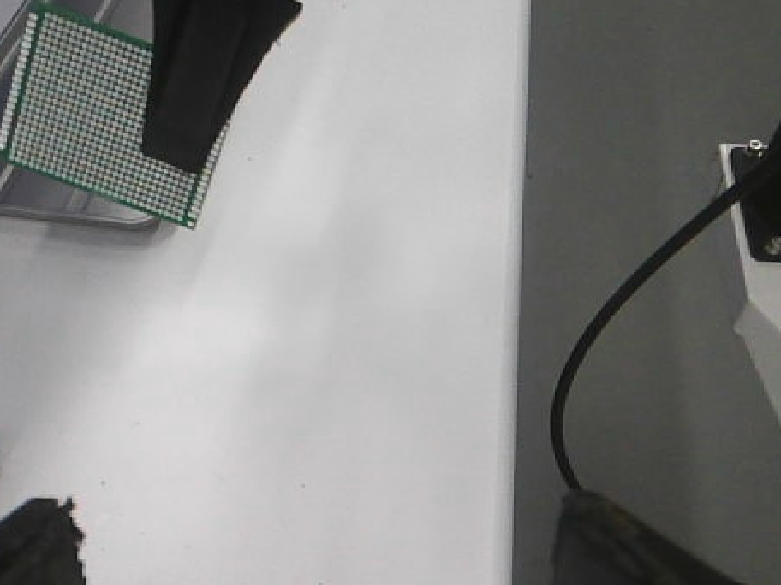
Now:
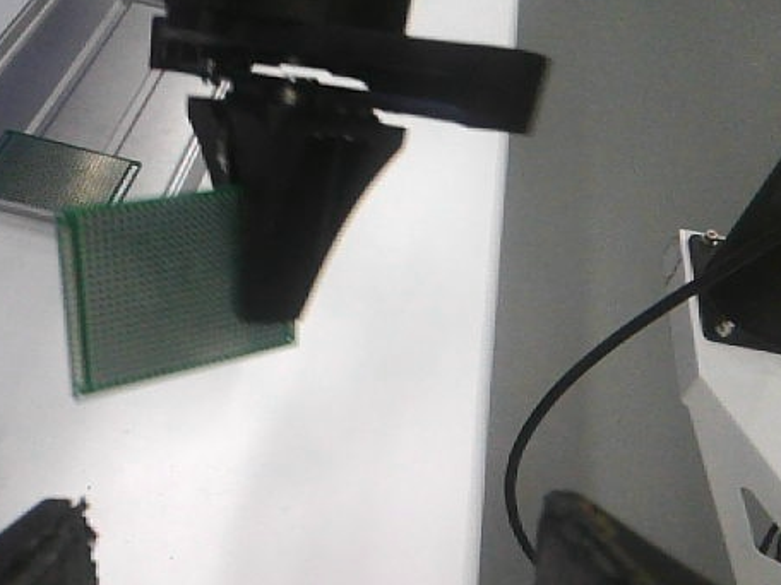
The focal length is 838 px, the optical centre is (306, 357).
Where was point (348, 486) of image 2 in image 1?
[367, 457]
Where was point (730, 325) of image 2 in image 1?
[780, 242]
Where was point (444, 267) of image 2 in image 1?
[460, 218]
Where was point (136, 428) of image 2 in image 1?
[147, 419]
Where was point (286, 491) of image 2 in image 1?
[303, 468]
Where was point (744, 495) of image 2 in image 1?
out of view
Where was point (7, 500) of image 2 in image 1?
hidden
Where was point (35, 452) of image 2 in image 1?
[48, 452]
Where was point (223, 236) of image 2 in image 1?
moved
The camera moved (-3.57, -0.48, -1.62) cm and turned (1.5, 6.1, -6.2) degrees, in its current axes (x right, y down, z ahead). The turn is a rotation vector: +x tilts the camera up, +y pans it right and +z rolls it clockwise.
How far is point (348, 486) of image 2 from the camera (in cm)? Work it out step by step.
In image 1: (367, 457)
Lens distortion: small
Corrected for the turn = (367, 457) rotated by (-1.5, -6.1, 6.2) degrees = (266, 480)
Parallax in x = 266 − 348 = -82 px
Pixels from centre = 266 − 306 = -40 px
Depth = (focal length × move right − pixels from centre × move ahead) / parallax = (838 × (-3.57) − (-40) × (-1.62)) / (-82) = (-2991.66 − 64.8) / (-82) = -3056.46 / (-82) = 37.3 cm
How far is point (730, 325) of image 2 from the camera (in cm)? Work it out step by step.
In image 1: (780, 242)
Lens distortion: small
Corrected for the turn = (780, 242) rotated by (-1.5, -6.1, 6.2) degrees = (675, 314)
Parallax in x = 675 − 730 = -55 px
Pixels from centre = 675 − 306 = 369 px
Depth = (focal length × move right − pixels from centre × move ahead) / parallax = (838 × (-3.57) − 369 × (-1.62)) / (-55) = (-2991.66 − (-597.78)) / (-55) = -2393.88 / (-55) = 43.5 cm
